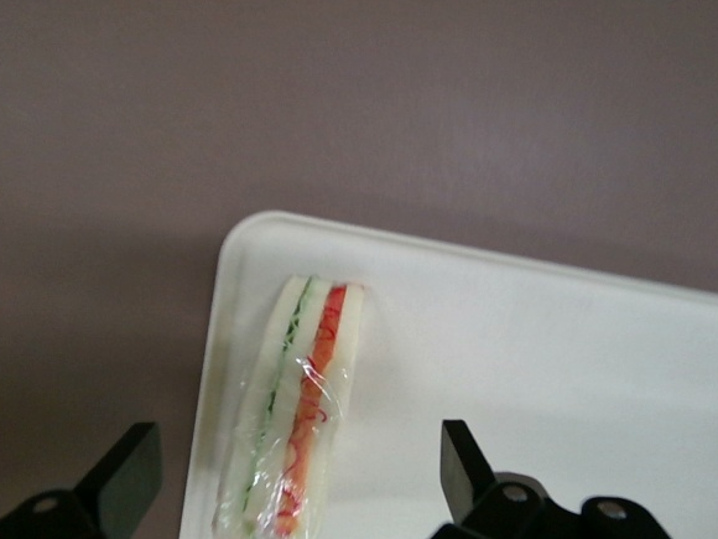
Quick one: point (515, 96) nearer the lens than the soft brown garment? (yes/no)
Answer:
No soft brown garment visible.
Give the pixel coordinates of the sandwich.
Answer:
(294, 416)
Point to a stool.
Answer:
Not visible.
